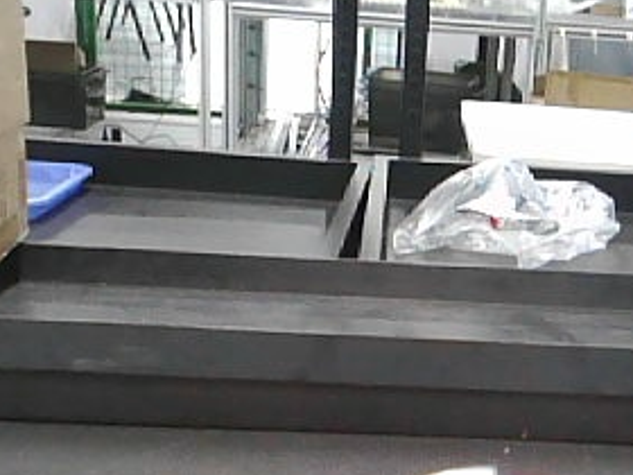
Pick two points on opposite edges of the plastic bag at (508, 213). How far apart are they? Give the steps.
Actual span ≈ 28.0 cm
Edge pixels: (413, 207), (616, 220)
Span in the image = √((616 − 413)² + (220 − 207)²) = 203 px
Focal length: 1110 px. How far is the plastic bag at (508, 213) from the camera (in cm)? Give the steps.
Distance = focal length × actual span / span in the image = 1110 × 28.0 / 203 = 153.1 cm
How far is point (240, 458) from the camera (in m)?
0.752
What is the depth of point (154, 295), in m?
1.016
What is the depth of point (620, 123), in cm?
231.9
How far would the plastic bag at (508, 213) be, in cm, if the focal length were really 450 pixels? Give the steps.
Distance = focal length × actual span / span in the image = 450 × 28.0 / 203 = 62.1 cm
